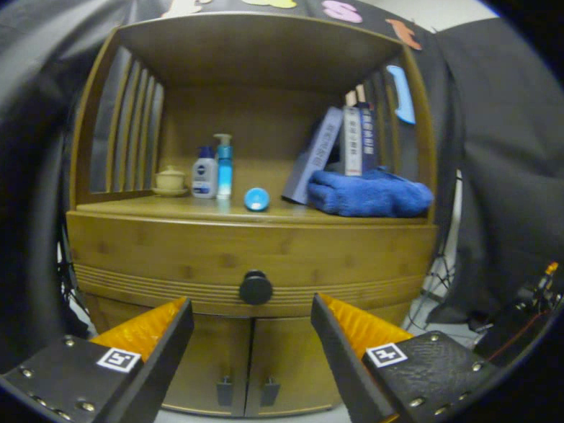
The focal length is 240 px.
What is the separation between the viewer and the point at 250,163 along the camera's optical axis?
24.35 inches

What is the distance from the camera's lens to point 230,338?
0.283 metres

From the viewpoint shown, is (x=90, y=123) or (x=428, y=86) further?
(x=428, y=86)

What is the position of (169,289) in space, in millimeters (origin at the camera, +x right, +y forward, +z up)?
(-139, 259, -114)

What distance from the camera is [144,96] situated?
0.414m

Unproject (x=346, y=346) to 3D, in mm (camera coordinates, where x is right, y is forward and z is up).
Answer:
(31, 86, -68)

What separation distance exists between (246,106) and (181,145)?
0.725 feet

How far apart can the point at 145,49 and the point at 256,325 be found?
612mm

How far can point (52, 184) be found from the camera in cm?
44.0

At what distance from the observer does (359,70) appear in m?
0.447

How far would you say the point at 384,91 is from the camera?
0.413 metres

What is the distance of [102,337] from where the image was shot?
7.0 cm

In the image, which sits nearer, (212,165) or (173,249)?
(173,249)

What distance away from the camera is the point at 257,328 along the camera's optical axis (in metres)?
0.283

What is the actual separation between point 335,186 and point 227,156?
1.040 feet

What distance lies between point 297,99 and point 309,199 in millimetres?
386

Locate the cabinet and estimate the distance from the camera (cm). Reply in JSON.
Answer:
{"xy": [253, 258], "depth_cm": 26.9}

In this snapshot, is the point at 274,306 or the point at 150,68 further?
the point at 150,68
